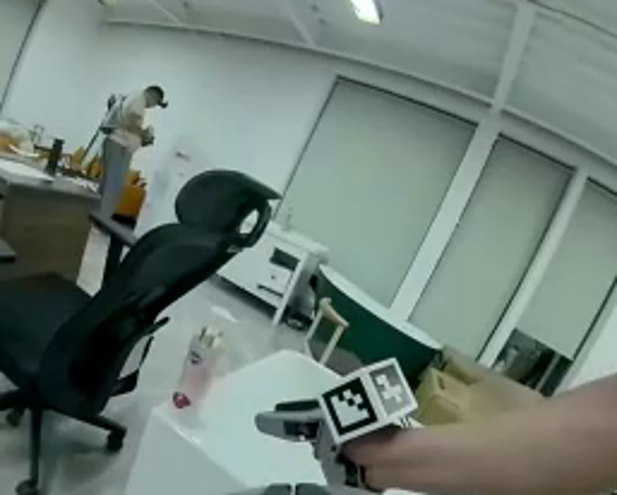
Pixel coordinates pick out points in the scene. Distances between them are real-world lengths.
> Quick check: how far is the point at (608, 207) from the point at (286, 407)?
382.5 centimetres
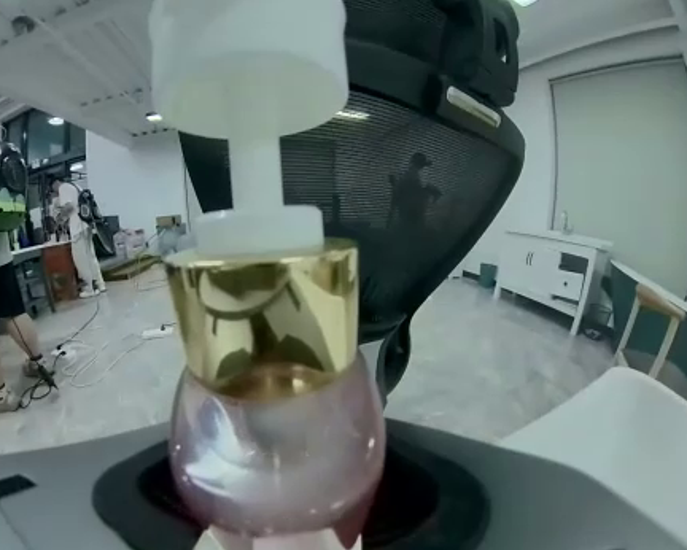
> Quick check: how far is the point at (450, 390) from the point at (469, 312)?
117.5 centimetres
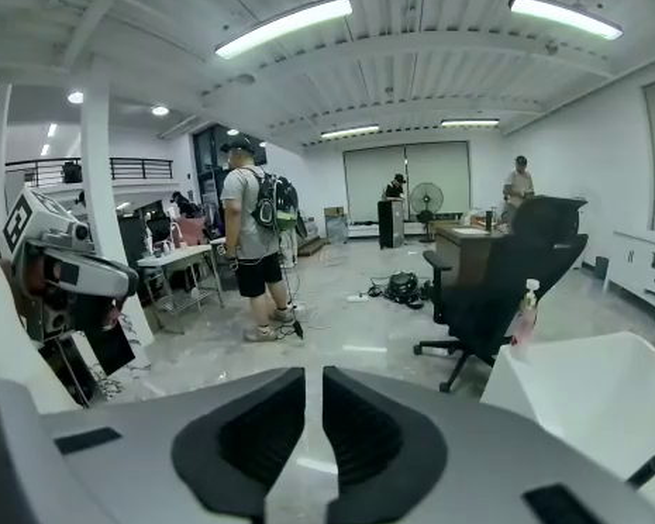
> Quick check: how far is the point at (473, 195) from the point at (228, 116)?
570.0 centimetres
